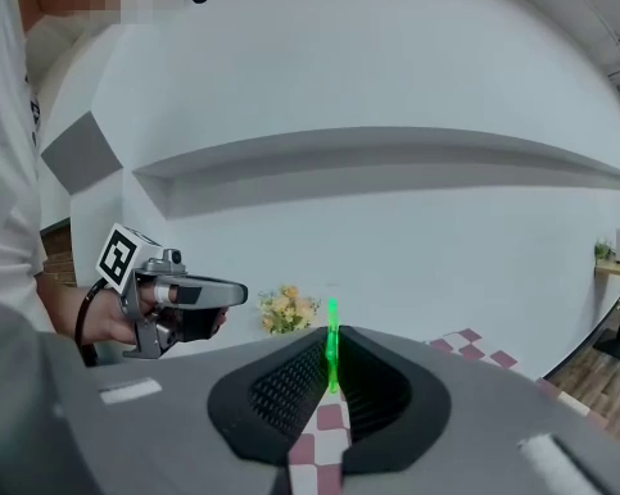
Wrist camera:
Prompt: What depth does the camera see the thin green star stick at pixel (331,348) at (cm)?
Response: 10.1 centimeters.

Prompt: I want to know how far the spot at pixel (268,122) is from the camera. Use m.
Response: 0.442 meters.

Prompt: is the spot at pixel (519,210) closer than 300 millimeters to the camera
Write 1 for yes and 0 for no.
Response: 0

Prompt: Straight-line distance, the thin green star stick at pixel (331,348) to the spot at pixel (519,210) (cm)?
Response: 102.5 centimeters.

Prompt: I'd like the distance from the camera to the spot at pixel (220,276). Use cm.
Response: 66.5 centimeters.

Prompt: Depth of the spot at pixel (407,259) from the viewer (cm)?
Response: 60.8 centimeters.

